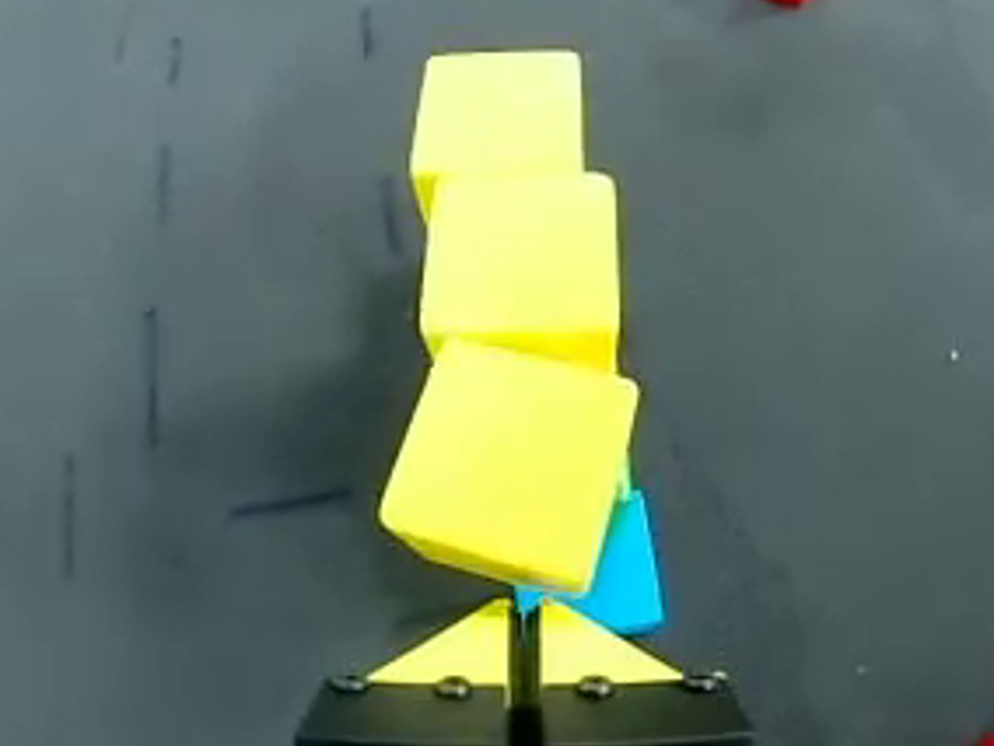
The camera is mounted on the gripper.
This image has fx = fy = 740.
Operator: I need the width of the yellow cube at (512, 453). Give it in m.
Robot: About 0.031m.
